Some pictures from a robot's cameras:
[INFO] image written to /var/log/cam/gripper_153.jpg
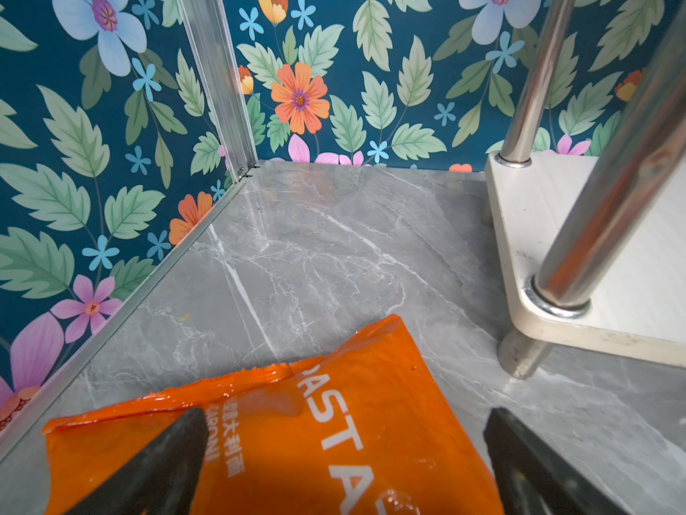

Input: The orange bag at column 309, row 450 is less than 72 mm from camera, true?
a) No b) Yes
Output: a) No
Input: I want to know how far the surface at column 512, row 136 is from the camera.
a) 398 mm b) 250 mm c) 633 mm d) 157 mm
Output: b) 250 mm
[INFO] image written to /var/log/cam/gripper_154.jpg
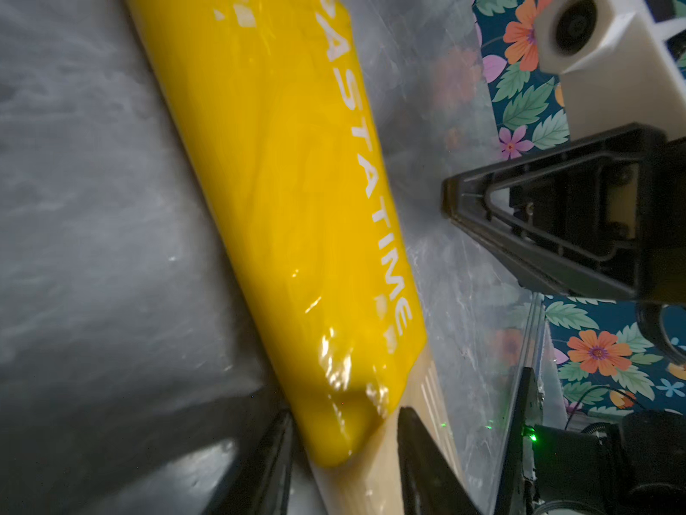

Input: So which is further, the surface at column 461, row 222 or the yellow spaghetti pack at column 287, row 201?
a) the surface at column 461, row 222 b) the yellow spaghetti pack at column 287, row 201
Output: a) the surface at column 461, row 222
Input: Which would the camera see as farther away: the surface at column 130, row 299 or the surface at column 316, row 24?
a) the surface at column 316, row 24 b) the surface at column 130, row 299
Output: a) the surface at column 316, row 24
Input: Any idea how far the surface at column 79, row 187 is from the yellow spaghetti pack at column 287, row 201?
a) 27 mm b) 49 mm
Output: b) 49 mm
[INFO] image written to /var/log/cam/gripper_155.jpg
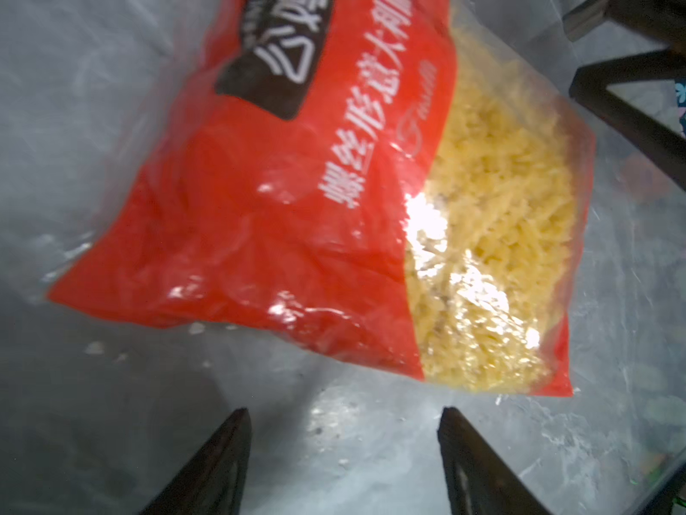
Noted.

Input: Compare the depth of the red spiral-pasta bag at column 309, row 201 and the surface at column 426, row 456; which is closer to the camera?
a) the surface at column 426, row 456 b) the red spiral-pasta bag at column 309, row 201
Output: b) the red spiral-pasta bag at column 309, row 201
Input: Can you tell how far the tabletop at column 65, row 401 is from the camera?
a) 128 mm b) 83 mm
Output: b) 83 mm
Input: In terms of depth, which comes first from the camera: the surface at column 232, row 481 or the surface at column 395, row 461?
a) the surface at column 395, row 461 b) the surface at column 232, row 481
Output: b) the surface at column 232, row 481
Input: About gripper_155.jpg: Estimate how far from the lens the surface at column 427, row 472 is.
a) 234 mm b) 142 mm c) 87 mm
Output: b) 142 mm
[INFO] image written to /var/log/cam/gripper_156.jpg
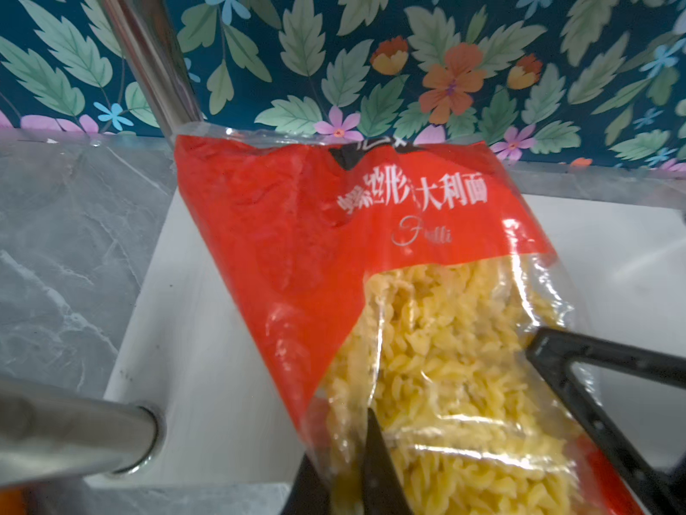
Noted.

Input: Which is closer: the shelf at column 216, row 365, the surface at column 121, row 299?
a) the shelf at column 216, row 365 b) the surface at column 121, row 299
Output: a) the shelf at column 216, row 365
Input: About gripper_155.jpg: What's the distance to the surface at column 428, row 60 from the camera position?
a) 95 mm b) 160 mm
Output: a) 95 mm
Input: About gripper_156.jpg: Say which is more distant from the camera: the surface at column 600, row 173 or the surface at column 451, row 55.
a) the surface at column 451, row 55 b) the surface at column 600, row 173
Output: b) the surface at column 600, row 173
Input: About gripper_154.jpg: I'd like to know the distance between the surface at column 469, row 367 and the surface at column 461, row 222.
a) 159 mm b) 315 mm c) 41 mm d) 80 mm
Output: a) 159 mm
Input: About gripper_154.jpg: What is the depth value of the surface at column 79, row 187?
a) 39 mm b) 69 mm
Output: b) 69 mm
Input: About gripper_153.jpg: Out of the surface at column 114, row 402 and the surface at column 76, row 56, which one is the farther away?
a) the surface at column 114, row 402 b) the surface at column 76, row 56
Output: b) the surface at column 76, row 56
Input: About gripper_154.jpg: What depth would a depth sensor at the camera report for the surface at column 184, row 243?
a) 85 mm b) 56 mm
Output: a) 85 mm
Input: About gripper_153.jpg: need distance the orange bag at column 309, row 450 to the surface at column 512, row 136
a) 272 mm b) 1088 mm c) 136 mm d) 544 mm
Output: a) 272 mm
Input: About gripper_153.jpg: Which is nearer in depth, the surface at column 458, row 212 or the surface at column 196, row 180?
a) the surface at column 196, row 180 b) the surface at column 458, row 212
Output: b) the surface at column 458, row 212
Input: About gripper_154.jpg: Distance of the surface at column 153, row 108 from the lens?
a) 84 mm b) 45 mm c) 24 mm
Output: a) 84 mm
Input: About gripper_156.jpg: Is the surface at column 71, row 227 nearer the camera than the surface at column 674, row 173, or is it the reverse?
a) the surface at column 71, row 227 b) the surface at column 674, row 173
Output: a) the surface at column 71, row 227
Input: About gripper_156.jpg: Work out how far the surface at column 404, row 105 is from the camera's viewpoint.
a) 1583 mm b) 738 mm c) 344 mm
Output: c) 344 mm
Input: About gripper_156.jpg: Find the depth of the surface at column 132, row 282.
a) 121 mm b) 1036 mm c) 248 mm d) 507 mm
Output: c) 248 mm
